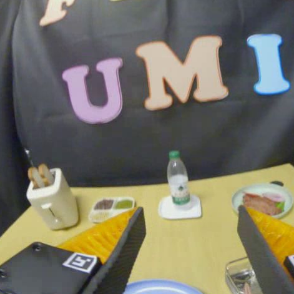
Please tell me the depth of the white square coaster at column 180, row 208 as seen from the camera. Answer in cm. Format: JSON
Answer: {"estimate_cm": 62.8}
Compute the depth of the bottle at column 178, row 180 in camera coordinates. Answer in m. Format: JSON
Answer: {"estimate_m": 0.590}
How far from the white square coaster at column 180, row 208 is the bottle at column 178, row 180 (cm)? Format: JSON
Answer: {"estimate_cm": 12.4}
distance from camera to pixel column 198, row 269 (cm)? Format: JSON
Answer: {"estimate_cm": 37.7}
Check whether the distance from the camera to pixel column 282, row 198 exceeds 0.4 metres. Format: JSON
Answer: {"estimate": true}
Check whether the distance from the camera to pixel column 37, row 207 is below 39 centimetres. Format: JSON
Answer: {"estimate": false}
